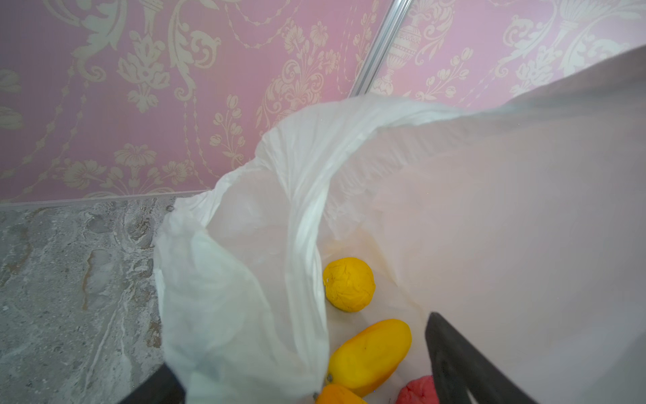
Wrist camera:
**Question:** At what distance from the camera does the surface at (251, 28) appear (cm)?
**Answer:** 36.7 centimetres or so.

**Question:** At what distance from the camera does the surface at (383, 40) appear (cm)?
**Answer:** 57.5 centimetres or so.

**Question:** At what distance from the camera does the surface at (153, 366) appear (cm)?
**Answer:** 19.0 centimetres or so.

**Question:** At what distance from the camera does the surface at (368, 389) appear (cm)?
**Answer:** 20.2 centimetres or so.

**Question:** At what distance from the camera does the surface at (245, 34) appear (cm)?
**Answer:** 36.7 centimetres or so.

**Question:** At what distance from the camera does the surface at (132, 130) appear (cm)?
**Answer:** 33.1 centimetres or so.

